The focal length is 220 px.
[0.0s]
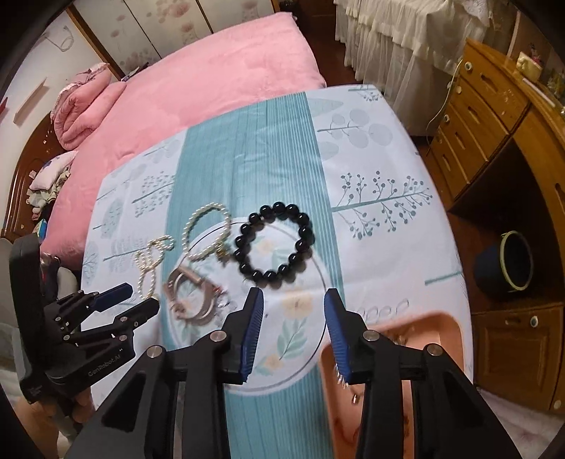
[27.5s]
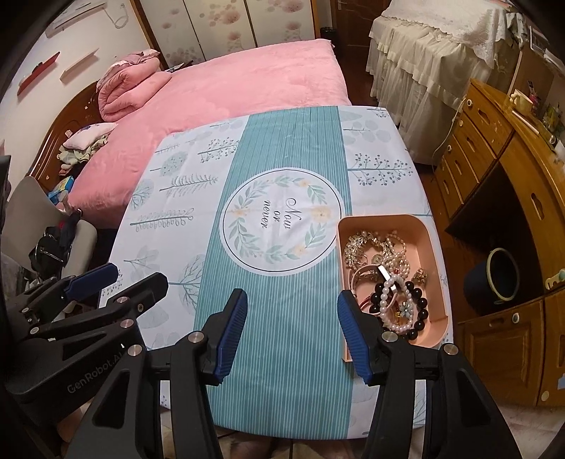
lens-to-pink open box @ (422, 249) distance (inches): 10.7
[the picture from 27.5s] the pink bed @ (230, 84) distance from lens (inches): 37.0
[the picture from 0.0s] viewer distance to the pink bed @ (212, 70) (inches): 26.7
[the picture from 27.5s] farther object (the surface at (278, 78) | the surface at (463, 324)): surface at (278, 78)
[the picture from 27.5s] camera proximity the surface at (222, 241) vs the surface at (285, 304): surface at (285, 304)
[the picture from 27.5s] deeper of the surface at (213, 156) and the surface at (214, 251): surface at (213, 156)
